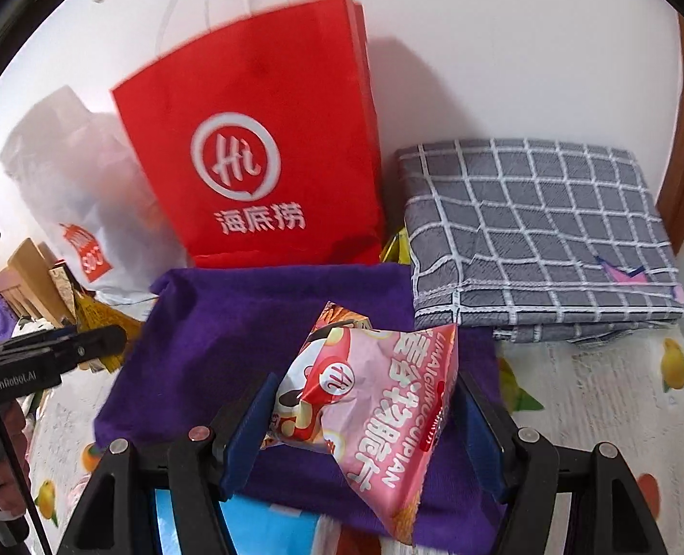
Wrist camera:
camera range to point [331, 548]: 12.6 cm
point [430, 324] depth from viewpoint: 20.1 cm
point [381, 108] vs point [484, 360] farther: point [381, 108]
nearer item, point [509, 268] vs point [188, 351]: point [509, 268]
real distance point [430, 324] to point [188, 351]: 24.5 cm
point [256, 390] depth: 9.3 cm
